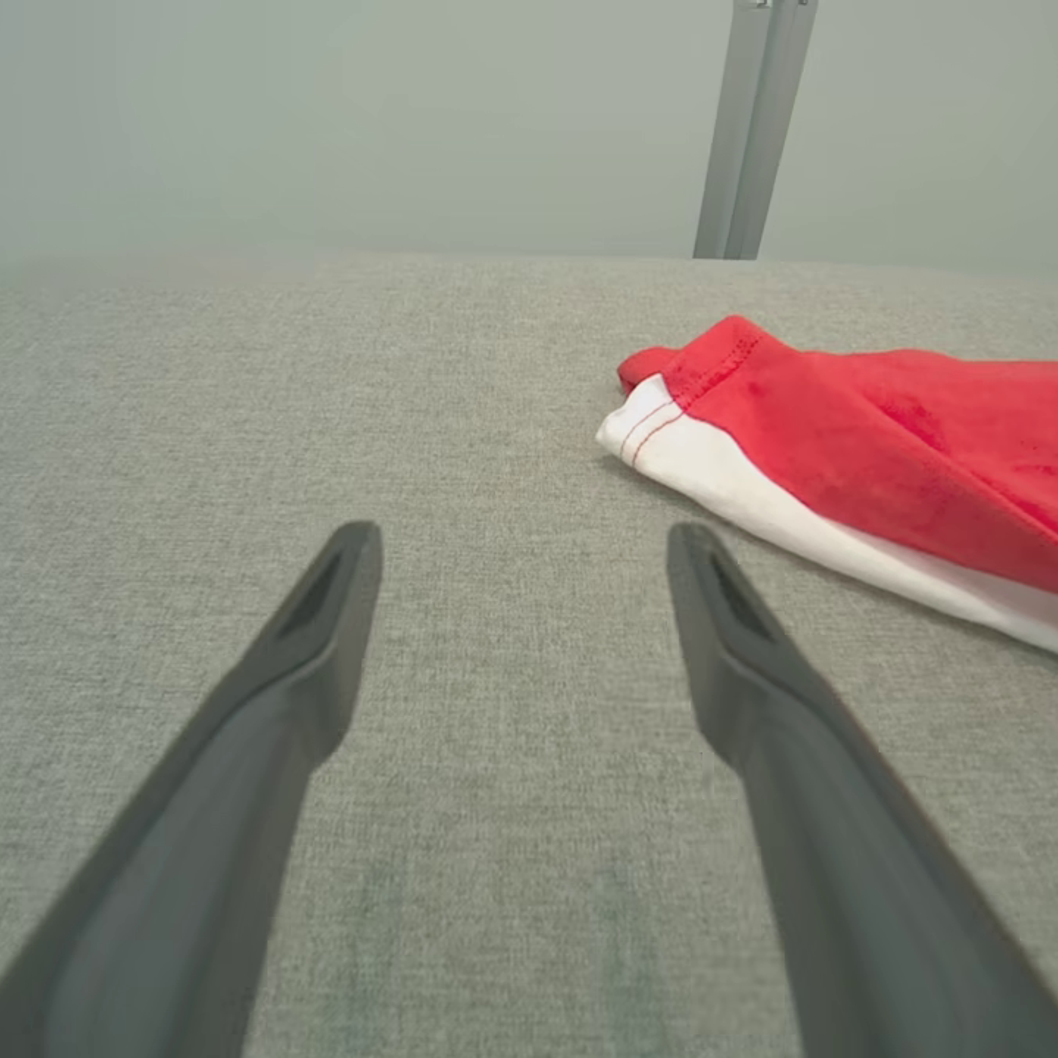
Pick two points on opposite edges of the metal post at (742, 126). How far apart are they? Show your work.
Actual size ~ 6.5 cm
Edge pixels: (716, 122), (787, 134)
Size in the image = sqrt((787 - 716)**2 + (134 - 122)**2) = 72 px
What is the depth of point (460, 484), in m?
0.225
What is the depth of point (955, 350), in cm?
29.2
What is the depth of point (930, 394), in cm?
20.6
